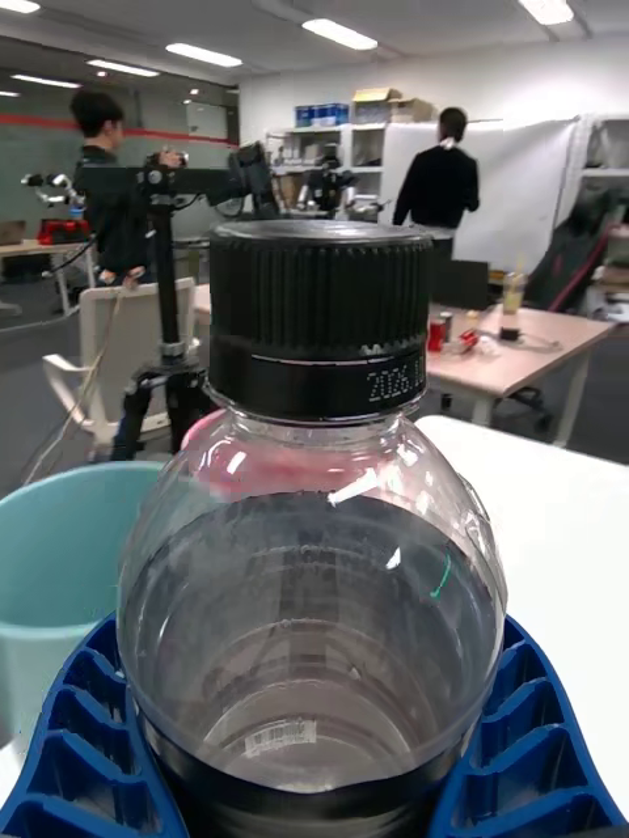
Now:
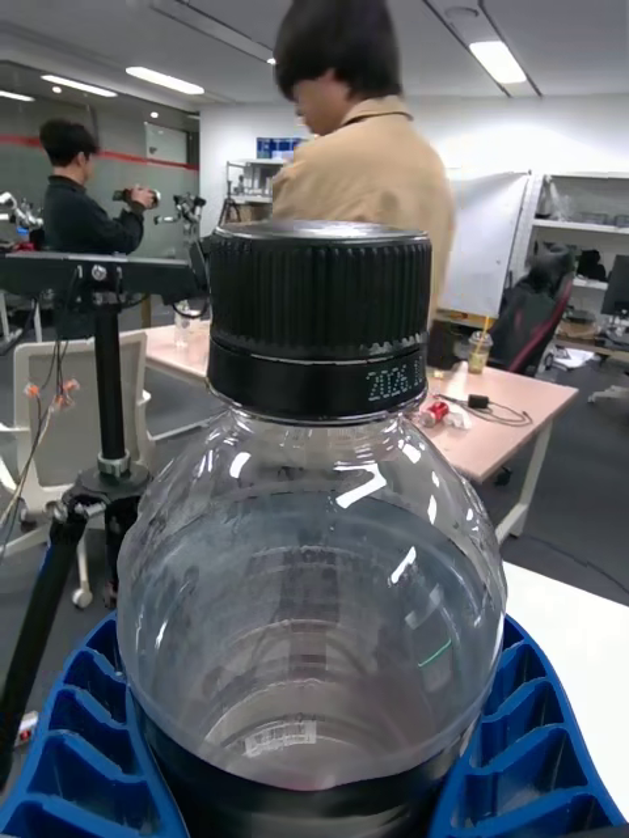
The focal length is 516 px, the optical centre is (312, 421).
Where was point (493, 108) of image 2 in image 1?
[537, 52]
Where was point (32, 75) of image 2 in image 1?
[78, 61]
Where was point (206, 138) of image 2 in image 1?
[245, 111]
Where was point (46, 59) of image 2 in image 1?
[91, 44]
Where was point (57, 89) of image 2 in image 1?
[102, 73]
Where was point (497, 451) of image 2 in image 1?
[523, 371]
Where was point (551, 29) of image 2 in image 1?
out of view
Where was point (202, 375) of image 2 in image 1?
hidden
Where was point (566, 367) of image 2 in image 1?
[617, 321]
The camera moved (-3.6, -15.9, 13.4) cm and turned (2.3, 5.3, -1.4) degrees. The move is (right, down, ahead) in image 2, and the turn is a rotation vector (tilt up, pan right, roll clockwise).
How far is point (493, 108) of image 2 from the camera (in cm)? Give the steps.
Same point in image 1: (537, 52)
Lens distortion: small
Corrected for the turn = (537, 52) rotated by (-2.3, -5.3, 1.4) degrees = (485, 99)
Disparity in y = 99 − 108 = -9 px, too small to triangulate
Depth by eye ≈ 593.5 cm
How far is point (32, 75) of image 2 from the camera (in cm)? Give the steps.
Same point in image 1: (78, 61)
Lens distortion: small
Corrected for the turn = (78, 61) rotated by (-2.3, -5.3, 1.4) degrees = (34, 69)
Disparity in y = 69 − 75 = -6 px, too small to triangulate
Depth by eye ≈ 584.5 cm
